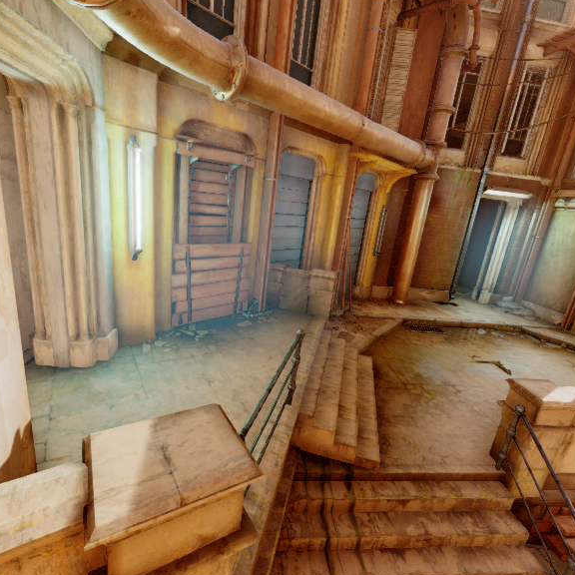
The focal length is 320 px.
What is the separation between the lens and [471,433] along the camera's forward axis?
5.00 metres

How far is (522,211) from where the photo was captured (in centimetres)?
1136

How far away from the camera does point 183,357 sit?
477 centimetres

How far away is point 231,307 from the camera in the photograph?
6.55 metres

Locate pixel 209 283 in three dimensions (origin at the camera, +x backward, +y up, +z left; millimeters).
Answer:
(-6017, 82, 1501)

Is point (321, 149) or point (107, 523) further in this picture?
point (321, 149)

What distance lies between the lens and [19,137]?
343 cm

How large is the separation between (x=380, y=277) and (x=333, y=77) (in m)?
6.24

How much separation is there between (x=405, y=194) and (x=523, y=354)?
563cm

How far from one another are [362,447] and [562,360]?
283 inches

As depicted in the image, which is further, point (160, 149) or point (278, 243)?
point (278, 243)

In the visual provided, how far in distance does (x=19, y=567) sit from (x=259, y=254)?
19.0 ft

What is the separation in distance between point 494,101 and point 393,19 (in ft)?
13.4

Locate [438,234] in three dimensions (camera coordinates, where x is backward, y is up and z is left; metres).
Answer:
(-11.05, 1.80, -5.10)

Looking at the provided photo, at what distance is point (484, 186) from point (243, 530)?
40.2ft

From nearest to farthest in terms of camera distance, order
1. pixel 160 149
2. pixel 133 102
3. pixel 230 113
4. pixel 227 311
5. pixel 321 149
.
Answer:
pixel 133 102 < pixel 160 149 < pixel 230 113 < pixel 227 311 < pixel 321 149

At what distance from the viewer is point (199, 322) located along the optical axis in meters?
6.11

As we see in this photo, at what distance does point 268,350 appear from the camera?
534 centimetres

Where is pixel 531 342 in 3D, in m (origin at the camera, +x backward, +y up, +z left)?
(-9.29, -1.57, -6.88)

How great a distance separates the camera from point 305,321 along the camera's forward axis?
270 inches

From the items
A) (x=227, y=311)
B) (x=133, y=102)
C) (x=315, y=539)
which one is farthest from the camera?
(x=227, y=311)

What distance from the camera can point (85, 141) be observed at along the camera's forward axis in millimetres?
3661

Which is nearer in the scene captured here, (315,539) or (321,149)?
(315,539)
